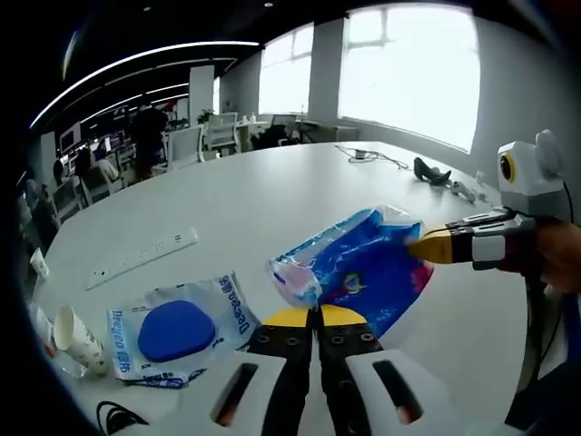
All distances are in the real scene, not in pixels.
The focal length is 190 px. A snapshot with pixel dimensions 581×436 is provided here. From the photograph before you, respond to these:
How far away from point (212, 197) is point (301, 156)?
1.609 feet

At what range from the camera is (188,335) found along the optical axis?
157 mm

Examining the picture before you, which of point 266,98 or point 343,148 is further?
point 266,98

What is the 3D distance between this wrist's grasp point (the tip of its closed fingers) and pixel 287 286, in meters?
0.019

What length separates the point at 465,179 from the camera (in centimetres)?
87.3

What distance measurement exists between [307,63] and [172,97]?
4.070 meters

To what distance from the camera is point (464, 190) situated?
23.14 inches

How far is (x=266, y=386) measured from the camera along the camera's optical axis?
4.4 centimetres

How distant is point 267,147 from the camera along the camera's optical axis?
230.8 centimetres

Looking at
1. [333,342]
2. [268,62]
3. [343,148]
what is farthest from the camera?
[268,62]

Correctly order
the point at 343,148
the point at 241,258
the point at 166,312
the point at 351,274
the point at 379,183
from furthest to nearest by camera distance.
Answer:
the point at 343,148 → the point at 379,183 → the point at 241,258 → the point at 166,312 → the point at 351,274

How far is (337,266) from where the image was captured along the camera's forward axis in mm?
143

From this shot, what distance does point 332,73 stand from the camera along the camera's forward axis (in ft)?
6.849

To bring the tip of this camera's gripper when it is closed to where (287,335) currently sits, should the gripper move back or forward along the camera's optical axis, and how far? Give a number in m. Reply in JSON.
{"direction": "back", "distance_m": 0.047}

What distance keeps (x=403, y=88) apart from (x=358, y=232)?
2244mm

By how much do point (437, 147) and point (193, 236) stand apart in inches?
82.42

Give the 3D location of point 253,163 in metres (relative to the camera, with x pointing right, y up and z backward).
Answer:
(-0.226, 0.247, -0.731)

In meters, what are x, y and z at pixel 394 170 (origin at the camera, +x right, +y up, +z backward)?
(0.378, 0.238, -0.773)

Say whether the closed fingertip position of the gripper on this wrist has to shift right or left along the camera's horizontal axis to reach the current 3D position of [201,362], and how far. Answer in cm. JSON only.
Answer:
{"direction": "left", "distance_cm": 11.1}

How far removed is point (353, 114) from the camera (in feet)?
7.095

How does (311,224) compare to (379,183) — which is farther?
(379,183)

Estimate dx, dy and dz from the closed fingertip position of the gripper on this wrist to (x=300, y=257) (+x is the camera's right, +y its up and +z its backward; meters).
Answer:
(-0.004, 0.023, -0.033)

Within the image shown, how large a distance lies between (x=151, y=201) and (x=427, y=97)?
231.0 centimetres

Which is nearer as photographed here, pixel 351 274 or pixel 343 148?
pixel 351 274

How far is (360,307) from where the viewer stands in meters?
0.133

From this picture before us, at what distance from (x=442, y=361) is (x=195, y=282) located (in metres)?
0.338

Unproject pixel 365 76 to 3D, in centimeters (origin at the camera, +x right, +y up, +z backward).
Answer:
(69.8, 183.0, -180.1)
